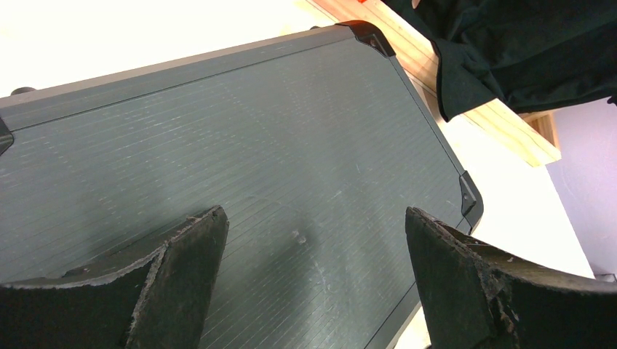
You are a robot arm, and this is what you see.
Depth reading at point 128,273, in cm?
7.4 cm
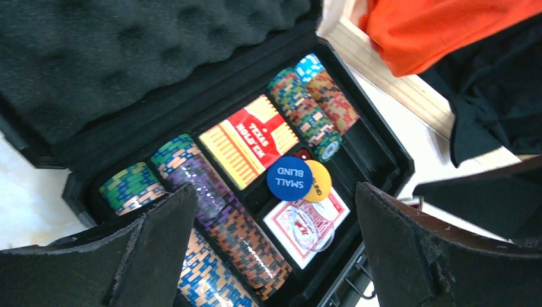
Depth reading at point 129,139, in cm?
20.5 cm
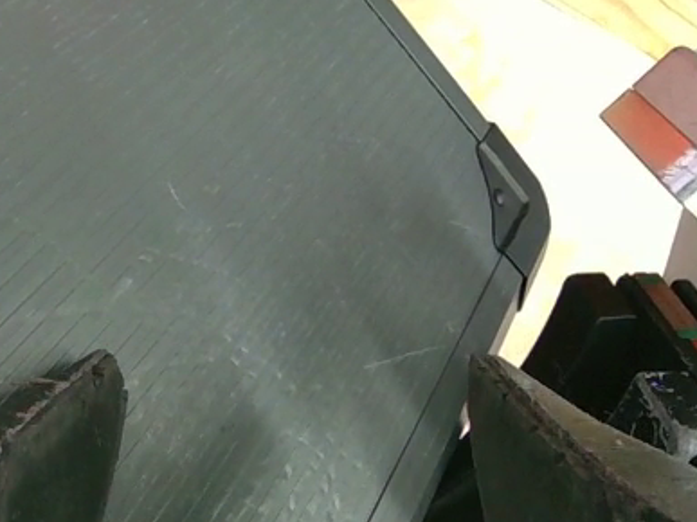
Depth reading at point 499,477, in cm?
12.8 cm
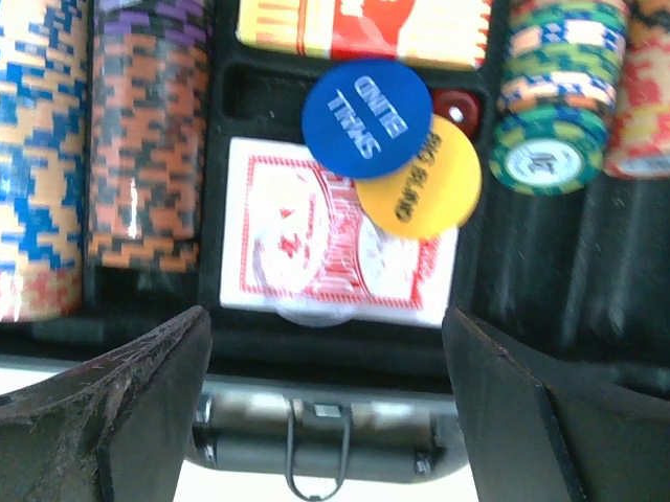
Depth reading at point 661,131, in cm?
15.8 cm
